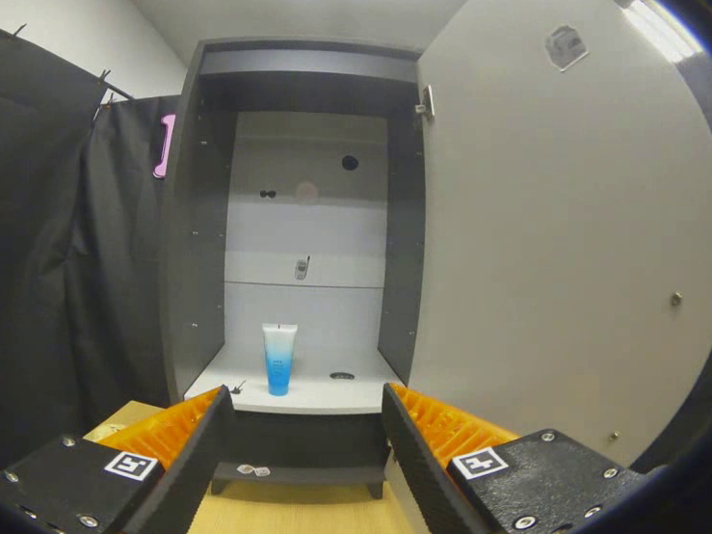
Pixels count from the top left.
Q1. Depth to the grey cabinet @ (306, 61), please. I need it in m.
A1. 0.39 meters from the camera.

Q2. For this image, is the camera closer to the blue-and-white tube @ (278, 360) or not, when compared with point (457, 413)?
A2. no

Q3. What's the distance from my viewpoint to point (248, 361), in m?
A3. Estimated at 0.55 meters.

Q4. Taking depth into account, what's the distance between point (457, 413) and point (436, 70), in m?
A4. Around 0.45 meters.

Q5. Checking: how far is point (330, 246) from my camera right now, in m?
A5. Depth: 0.66 meters.

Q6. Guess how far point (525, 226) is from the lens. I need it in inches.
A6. I'd say 9 inches.

